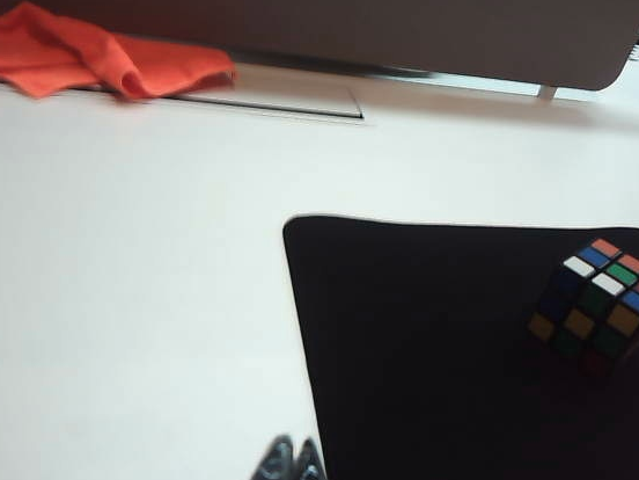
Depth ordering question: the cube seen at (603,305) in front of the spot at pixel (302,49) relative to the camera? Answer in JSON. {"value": true}
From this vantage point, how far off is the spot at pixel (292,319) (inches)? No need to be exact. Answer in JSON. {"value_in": 13}
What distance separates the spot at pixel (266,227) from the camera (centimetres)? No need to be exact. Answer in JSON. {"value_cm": 41}
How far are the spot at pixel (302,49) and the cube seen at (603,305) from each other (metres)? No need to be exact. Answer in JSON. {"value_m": 0.50}
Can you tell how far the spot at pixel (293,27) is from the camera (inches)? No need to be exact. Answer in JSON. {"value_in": 26}
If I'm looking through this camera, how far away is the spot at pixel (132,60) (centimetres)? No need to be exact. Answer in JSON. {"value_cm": 59}
